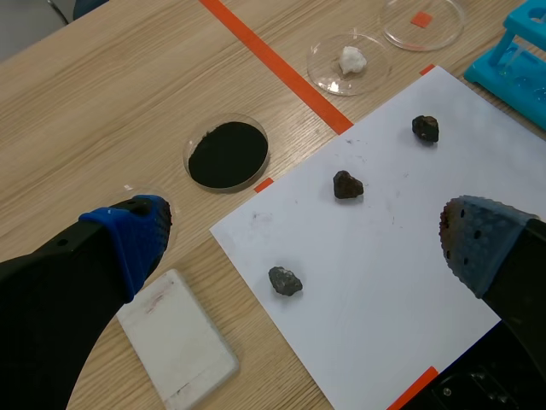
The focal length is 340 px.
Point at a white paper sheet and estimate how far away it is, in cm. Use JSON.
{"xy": [381, 312], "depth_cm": 27.2}
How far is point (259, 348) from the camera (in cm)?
27.3
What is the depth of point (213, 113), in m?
0.374
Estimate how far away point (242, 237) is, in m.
0.312
